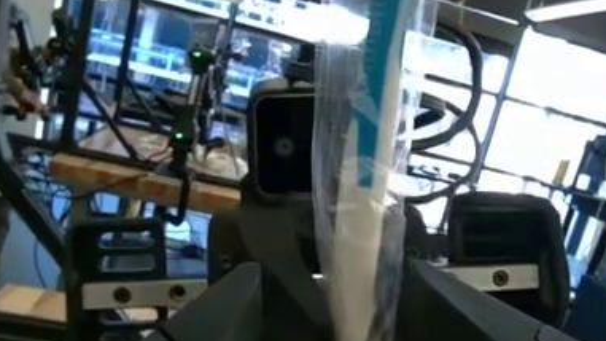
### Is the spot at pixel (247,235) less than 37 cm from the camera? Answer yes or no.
Yes

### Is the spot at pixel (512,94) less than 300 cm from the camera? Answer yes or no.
No

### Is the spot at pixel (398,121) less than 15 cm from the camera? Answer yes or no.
Yes

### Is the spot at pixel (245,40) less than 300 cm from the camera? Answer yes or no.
No

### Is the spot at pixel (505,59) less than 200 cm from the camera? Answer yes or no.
No

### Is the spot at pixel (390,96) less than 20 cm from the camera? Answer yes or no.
Yes

